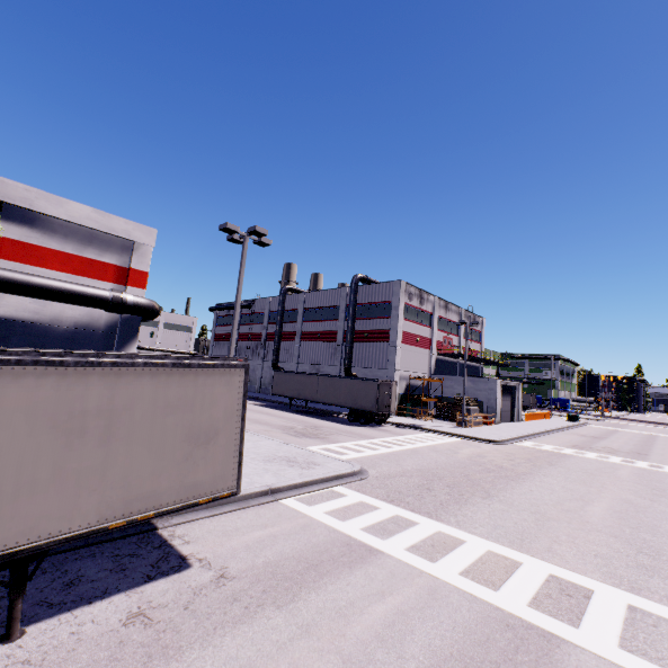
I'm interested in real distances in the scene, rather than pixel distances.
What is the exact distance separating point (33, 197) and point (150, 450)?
648 inches

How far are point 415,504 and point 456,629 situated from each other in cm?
617

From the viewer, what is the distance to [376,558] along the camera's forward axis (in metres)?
8.42

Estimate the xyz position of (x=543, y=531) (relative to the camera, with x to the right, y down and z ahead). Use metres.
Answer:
(6.32, 5.93, 10.83)

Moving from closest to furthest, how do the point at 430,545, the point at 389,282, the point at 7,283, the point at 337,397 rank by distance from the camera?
the point at 430,545, the point at 7,283, the point at 337,397, the point at 389,282

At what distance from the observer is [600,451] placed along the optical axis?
91.7 ft

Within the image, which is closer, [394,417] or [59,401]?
[59,401]

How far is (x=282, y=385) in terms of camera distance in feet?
131

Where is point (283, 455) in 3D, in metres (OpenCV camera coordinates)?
(-2.27, 5.51, 16.51)

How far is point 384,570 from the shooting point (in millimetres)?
7913

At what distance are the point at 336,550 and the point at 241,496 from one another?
12.3 ft

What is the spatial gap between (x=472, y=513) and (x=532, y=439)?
23226mm

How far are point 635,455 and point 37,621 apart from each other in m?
35.3

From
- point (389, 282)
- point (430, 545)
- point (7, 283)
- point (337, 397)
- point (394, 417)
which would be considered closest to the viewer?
point (430, 545)

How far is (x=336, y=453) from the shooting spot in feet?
62.8

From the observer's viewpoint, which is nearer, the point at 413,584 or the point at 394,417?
the point at 413,584

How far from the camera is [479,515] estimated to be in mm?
11722

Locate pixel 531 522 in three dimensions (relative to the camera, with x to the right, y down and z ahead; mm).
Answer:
(6303, 6004, 11491)

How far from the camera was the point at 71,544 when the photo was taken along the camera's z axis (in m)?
7.85

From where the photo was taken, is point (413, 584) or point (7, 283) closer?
point (413, 584)

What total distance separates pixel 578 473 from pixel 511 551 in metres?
13.2

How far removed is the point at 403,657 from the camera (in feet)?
18.1

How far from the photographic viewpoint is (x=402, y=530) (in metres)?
10.1
